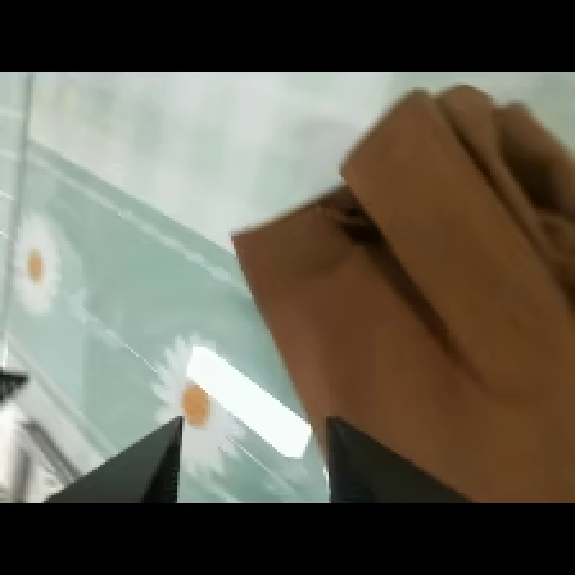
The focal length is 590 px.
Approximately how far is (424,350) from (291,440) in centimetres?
13.5

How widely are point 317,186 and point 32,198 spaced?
0.440 metres

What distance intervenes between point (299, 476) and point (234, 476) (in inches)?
2.82

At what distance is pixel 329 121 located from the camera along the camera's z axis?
353 mm

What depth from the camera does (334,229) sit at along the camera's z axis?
1.139 ft

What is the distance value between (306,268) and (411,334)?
0.074 m

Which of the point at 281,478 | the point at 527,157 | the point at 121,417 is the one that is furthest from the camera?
the point at 121,417

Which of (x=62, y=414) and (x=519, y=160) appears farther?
(x=62, y=414)

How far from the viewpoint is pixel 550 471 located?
0.288 metres

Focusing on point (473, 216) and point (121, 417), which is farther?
point (121, 417)

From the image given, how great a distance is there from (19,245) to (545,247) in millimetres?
625

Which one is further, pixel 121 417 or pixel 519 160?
pixel 121 417

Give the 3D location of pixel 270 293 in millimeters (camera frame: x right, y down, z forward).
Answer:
(13, -16, 369)

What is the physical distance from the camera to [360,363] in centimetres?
34.0

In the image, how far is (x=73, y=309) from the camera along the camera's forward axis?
0.643 metres

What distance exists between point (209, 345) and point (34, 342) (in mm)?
347

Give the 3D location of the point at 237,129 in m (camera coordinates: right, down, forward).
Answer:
(-0.009, -0.134, 0.415)

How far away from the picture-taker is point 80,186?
1.960ft

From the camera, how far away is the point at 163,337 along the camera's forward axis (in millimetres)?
521

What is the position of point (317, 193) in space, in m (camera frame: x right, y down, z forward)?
(0.042, -0.079, 0.370)

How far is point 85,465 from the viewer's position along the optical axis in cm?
66.5

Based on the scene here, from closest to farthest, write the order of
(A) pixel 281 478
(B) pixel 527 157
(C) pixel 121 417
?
(B) pixel 527 157, (A) pixel 281 478, (C) pixel 121 417

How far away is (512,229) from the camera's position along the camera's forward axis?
0.910ft
